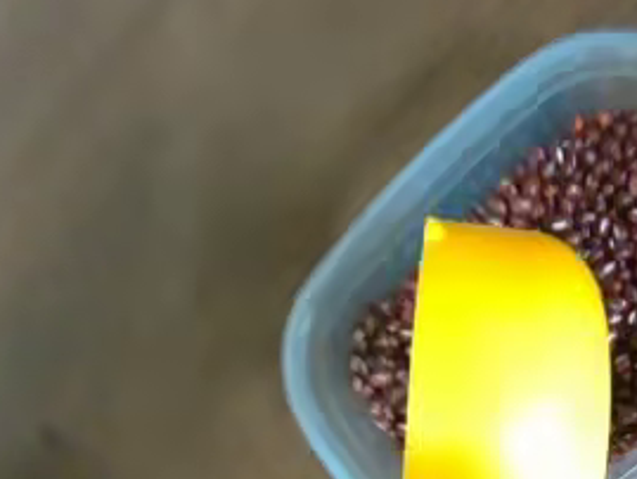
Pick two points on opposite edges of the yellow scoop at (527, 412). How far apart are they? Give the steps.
Real size ≈ 3.0 cm
Edge pixels: (408, 403), (606, 418)
Size in the image = sqrt((606 - 408)^2 + (418 - 403)^2) = 199 px
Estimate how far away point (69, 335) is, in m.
0.376
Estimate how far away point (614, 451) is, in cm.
24.3
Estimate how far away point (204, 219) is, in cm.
35.0
